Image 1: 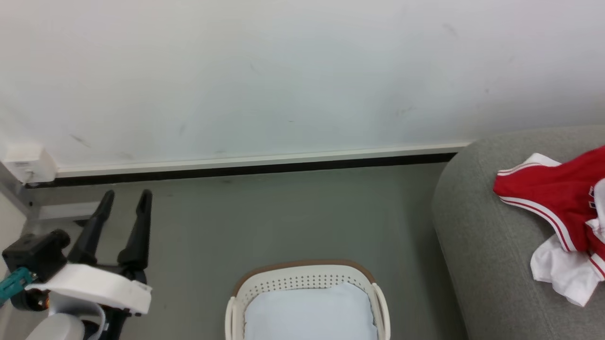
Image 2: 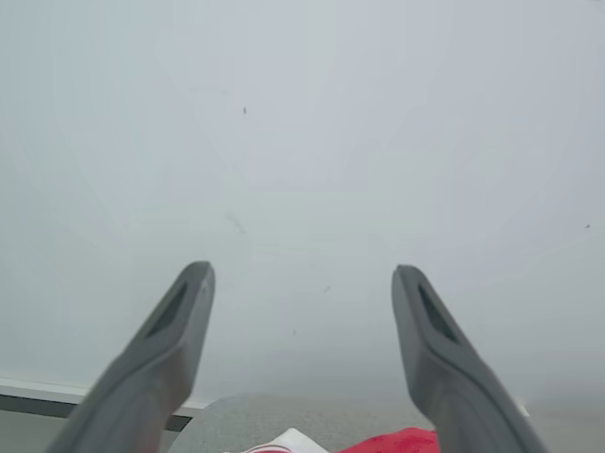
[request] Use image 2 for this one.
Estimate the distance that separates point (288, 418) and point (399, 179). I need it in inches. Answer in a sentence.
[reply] A string stretched from point (288, 418) to point (399, 179) would measure 13.5 inches.
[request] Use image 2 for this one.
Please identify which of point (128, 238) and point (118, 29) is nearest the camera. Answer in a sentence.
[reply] Between point (128, 238) and point (118, 29), the one more in the foreground is point (118, 29).
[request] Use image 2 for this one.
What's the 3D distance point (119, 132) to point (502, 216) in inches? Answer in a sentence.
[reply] The estimated distance from point (502, 216) to point (119, 132) is 21.2 inches.
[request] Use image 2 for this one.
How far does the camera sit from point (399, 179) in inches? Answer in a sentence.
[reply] The camera is separated from point (399, 179) by 24.5 inches.
